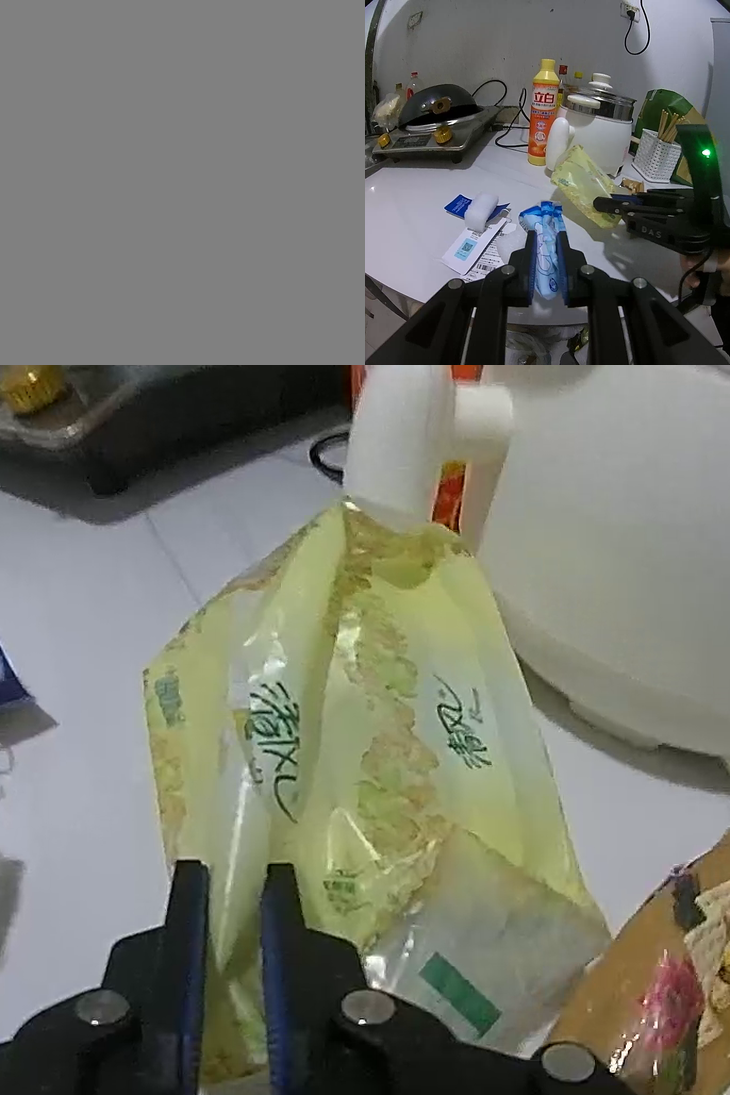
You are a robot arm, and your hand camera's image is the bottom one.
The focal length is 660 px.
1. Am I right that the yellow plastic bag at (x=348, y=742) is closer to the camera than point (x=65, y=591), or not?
yes
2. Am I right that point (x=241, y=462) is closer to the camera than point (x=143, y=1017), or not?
no
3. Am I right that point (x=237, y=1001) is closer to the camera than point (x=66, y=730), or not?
yes
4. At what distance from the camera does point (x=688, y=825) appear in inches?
7.9 inches
